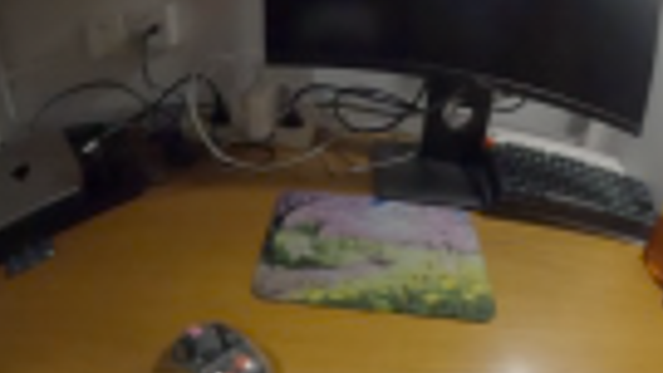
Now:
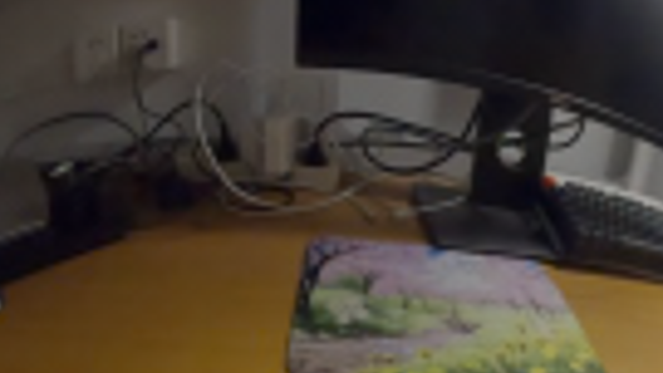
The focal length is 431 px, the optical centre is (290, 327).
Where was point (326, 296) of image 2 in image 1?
[285, 238]
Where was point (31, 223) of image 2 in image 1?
[69, 189]
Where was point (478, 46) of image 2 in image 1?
[412, 42]
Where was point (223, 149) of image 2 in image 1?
[218, 115]
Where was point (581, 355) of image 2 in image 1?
[476, 287]
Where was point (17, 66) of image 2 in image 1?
[35, 46]
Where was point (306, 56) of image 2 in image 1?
[274, 56]
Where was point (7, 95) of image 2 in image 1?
[28, 71]
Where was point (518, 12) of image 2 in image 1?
[449, 10]
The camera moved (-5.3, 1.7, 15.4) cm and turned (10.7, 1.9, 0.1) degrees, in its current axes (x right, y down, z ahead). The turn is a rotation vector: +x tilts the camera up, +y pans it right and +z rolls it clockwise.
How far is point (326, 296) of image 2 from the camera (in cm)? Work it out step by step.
In image 1: (285, 238)
Lens distortion: small
Corrected for the turn = (285, 238) rotated by (-10.7, -1.9, -0.1) degrees = (271, 320)
Shift in x = 271 − 326 = -55 px
Pixels from centre = 271 − 290 = -19 px
Depth = (focal length × move right − pixels from centre × move ahead) ÷ shift = (431 × (-5.3) − (-19) × 15.4) ÷ (-55) = (-2284.3 − (-292.6)) ÷ (-55) = -1991.7 ÷ (-55) = 36.2 cm
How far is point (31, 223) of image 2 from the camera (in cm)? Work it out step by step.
In image 1: (69, 189)
Lens distortion: too large to triangulate
Estimated depth ≈ 39.3 cm
